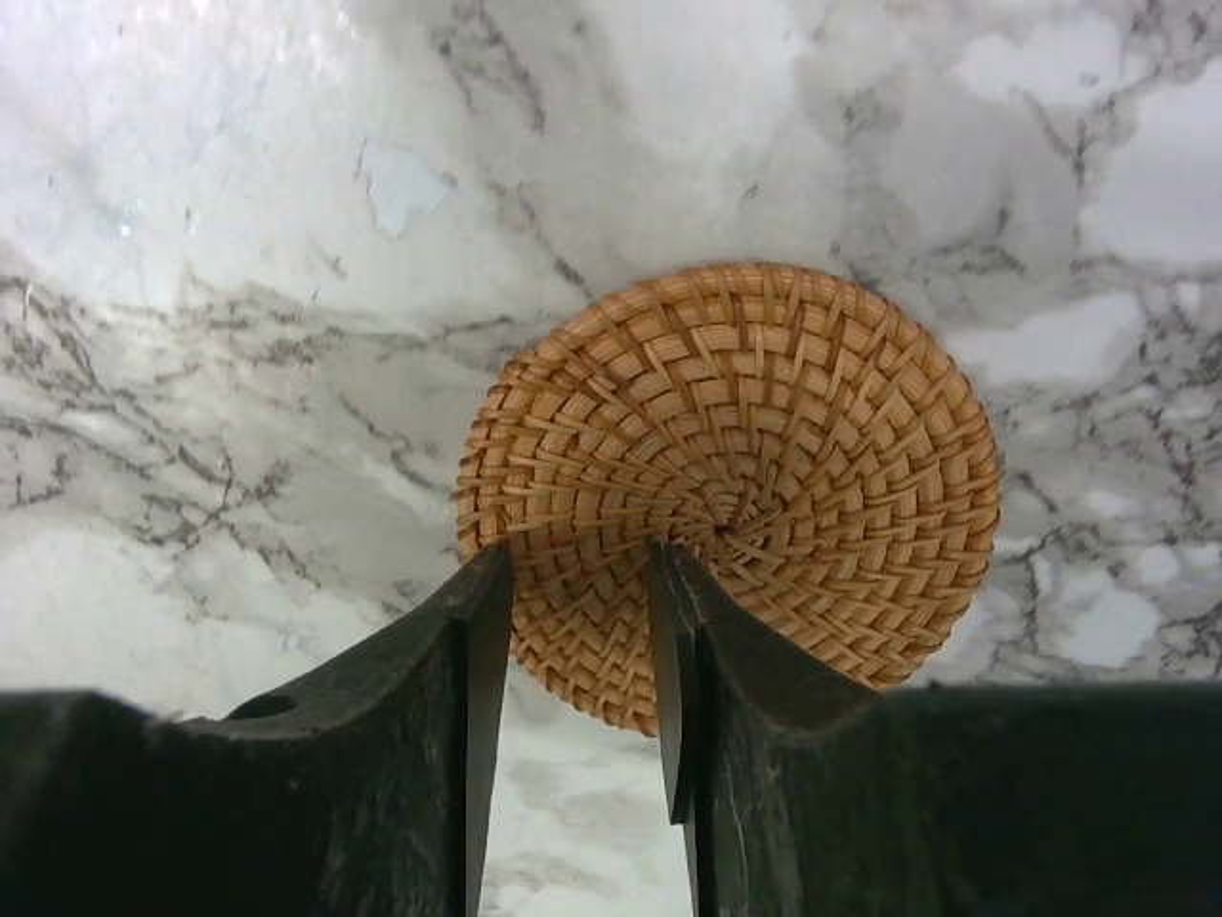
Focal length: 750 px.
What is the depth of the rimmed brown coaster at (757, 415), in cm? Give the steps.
Physical span: about 10.6 cm
Opposite edges: (460, 543), (992, 437)
Apparent span = sqrt((992 - 460)^2 + (543 - 437)^2) = 542 px
Distance from the camera = focal length * physical span / apparent span = 750 * 10.6 / 542 = 14.7 cm
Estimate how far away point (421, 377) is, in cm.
14.3
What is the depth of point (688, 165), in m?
0.13
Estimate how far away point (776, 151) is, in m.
0.13
